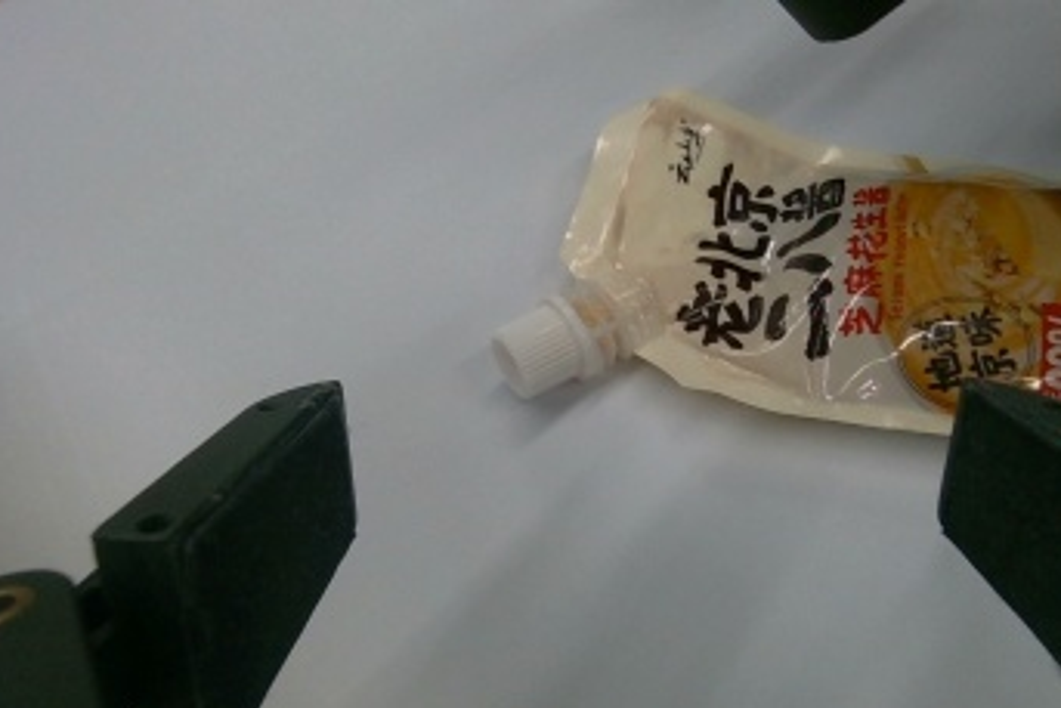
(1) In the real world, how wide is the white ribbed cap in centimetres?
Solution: 2.1 cm.
